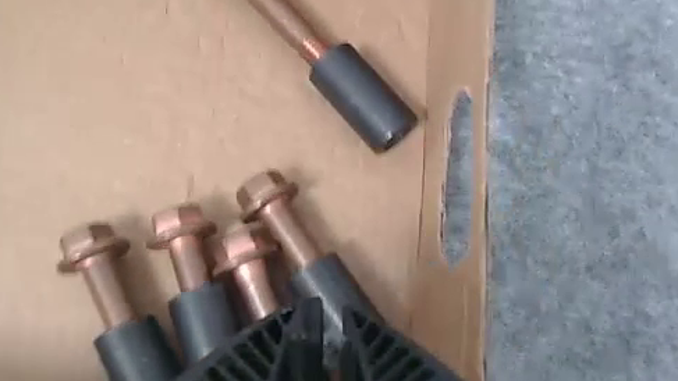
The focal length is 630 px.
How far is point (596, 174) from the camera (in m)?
0.212
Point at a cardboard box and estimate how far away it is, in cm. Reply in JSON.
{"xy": [95, 82], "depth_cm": 20.1}
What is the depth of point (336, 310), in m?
0.178
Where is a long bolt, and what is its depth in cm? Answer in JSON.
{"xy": [91, 248], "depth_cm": 17.3}
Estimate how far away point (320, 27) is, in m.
0.213
